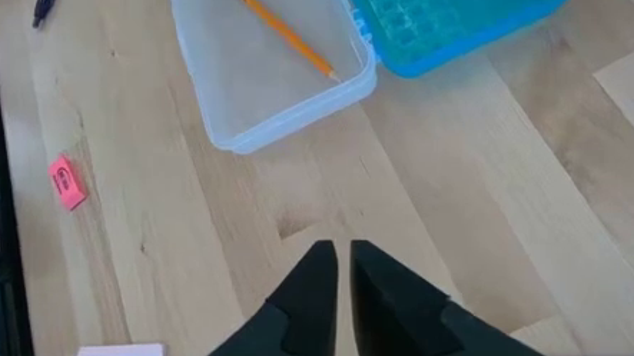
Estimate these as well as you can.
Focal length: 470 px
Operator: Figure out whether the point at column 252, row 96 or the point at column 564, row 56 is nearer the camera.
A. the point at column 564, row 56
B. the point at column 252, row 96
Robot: A
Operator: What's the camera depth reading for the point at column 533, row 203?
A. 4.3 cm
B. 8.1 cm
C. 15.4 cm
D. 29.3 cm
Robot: D
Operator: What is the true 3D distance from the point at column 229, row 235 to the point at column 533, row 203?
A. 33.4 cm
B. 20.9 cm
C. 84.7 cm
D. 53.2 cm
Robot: B
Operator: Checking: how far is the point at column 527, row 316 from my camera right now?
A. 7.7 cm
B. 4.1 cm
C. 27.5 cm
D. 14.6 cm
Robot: C
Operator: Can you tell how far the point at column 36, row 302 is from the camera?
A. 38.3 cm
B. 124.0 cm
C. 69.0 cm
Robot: A
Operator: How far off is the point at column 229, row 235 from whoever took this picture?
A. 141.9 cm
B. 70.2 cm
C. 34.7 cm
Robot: C
